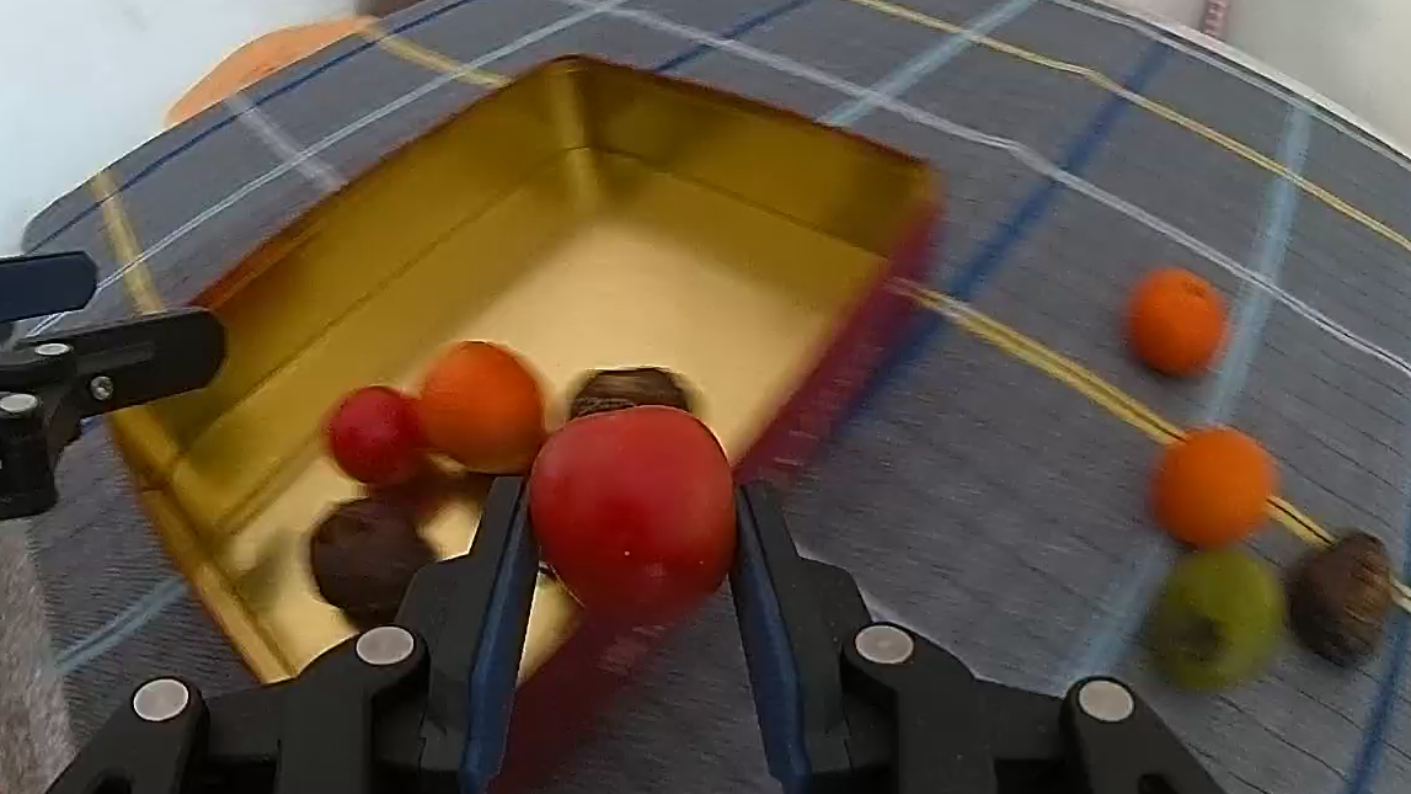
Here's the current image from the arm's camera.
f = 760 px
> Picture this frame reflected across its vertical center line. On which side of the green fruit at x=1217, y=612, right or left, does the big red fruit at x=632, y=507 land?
right
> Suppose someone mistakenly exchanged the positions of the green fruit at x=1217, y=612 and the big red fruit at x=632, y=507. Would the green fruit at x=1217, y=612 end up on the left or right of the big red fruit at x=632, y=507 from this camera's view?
left
